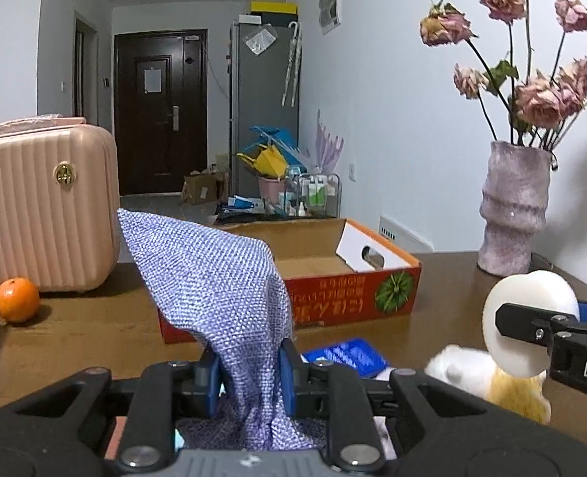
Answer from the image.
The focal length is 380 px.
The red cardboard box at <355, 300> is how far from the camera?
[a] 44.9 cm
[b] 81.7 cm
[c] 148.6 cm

[a] 44.9 cm

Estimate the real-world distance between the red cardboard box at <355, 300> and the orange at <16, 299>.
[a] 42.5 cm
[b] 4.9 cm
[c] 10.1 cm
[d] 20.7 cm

[a] 42.5 cm

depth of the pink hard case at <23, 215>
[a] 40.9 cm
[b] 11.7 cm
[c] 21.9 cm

[a] 40.9 cm

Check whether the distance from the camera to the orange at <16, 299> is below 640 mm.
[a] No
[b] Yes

[b] Yes

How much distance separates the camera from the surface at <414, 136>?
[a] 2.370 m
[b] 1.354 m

[b] 1.354 m

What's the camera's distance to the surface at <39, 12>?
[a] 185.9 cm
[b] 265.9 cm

[a] 185.9 cm

